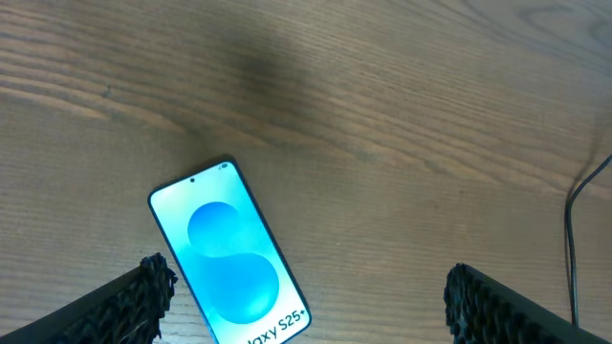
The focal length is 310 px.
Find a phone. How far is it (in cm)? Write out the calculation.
Location: (207, 213)
Edges: (187, 282), (274, 238)
Apparent size = sqrt((274 - 187)^2 + (282 - 238)^2) = 97 px
Physical size ≈ 7.6 cm
Depth = focal length * physical size / apparent size = 310 * 7.6 / 97 = 24.3 cm
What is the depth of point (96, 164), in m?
0.245
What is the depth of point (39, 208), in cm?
22.9
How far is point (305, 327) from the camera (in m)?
0.259
